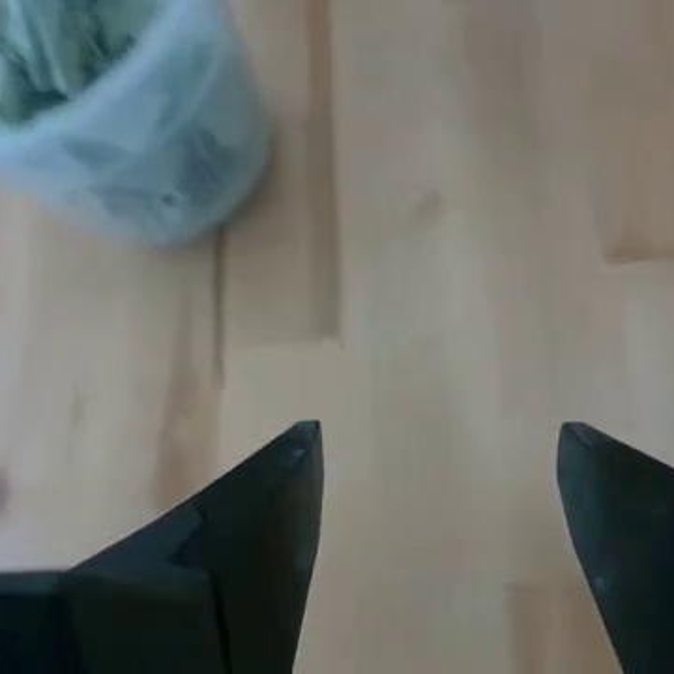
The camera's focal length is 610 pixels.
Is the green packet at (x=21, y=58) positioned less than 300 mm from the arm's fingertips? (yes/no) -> yes
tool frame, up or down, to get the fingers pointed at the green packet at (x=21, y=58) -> up
